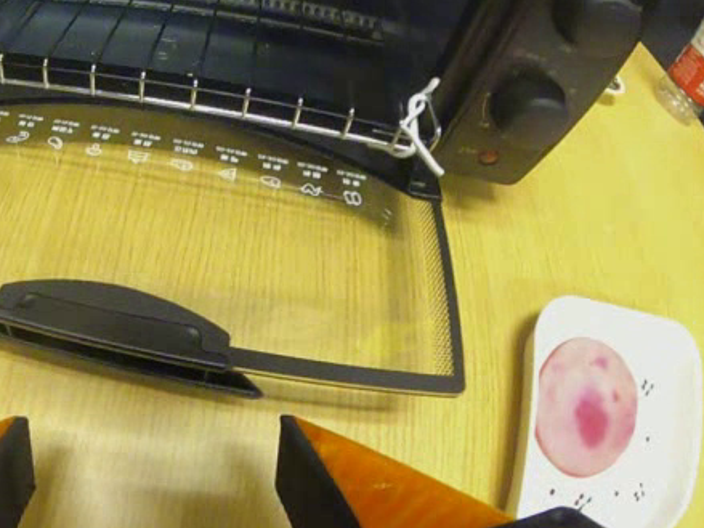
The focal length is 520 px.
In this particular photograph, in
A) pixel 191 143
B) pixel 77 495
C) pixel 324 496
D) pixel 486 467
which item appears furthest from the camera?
pixel 191 143

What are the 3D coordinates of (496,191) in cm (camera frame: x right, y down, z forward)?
(9.7, -5.0, 32.6)

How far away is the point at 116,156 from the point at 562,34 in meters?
0.24

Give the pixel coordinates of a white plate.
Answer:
(677, 385)

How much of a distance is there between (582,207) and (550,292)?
0.321 ft

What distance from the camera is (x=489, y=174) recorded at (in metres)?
0.28

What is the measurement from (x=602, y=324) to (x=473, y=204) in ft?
0.39

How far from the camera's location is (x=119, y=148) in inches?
9.86

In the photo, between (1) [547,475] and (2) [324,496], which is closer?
(2) [324,496]

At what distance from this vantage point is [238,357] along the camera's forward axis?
6.88 inches

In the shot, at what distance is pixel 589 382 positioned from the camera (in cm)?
25.9

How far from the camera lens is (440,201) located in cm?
27.4

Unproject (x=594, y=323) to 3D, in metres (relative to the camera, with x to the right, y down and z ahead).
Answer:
(0.151, 0.043, 0.284)

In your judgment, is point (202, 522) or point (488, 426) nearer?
point (202, 522)

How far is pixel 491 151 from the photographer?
0.27 metres

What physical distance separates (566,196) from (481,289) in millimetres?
130

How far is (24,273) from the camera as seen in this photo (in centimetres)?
19.8

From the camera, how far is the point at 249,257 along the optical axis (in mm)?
241

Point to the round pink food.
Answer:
(586, 410)
